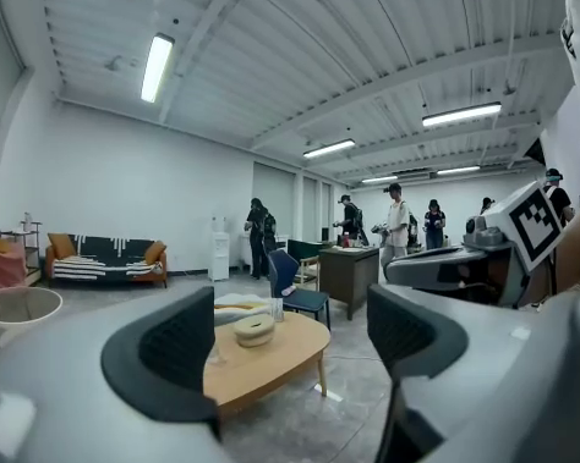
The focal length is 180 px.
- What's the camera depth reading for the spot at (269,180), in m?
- 4.66 m
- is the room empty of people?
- no, several people are standing around in the background.
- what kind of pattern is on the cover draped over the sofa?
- it has white stripes on a dark background.
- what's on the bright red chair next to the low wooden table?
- the chair by the low table is actually dark blue, not red.
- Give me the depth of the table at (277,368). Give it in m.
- 0.73 m
